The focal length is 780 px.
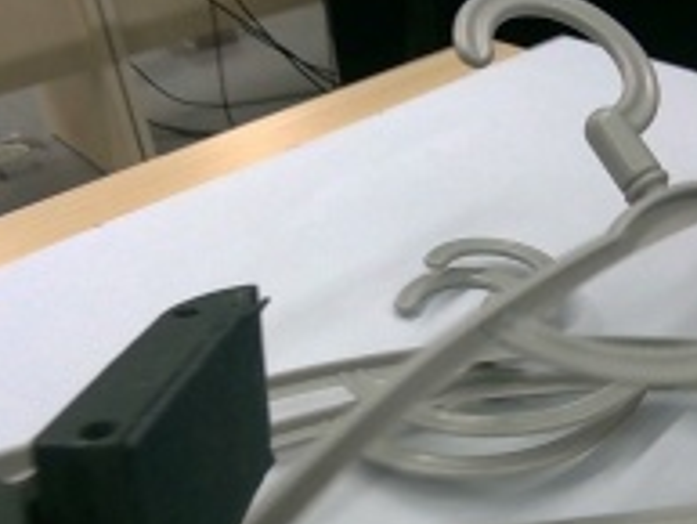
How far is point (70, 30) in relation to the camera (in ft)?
4.919

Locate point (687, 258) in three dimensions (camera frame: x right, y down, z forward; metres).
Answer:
(0.163, -0.002, 0.355)

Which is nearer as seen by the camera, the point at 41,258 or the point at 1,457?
the point at 1,457

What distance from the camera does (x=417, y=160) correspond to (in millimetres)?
464

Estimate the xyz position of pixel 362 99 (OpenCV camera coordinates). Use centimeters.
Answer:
(1.3, -12.1, 58.9)

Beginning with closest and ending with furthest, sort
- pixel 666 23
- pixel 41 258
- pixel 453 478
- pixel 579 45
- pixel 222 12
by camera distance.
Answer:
pixel 453 478 → pixel 41 258 → pixel 579 45 → pixel 666 23 → pixel 222 12

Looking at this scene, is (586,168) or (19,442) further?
(586,168)

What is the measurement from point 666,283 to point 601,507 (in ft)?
0.435

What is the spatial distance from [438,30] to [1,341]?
3.882 feet

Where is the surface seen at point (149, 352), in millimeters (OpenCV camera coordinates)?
(-20, 9, 86)

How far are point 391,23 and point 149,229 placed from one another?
1.133m

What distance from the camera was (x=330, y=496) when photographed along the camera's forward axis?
0.271 meters

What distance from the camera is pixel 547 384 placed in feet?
0.945

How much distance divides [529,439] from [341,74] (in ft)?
4.151

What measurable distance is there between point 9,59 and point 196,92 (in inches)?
19.30

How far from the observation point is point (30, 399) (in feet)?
1.091

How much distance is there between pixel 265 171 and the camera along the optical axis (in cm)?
47.2

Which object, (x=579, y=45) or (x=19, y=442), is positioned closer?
(x=19, y=442)

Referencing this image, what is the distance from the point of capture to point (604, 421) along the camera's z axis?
0.269 metres

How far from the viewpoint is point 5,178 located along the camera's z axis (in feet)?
6.230

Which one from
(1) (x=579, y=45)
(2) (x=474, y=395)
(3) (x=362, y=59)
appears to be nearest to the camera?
(2) (x=474, y=395)

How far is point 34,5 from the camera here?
57.10 inches

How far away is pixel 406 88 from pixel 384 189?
187 millimetres
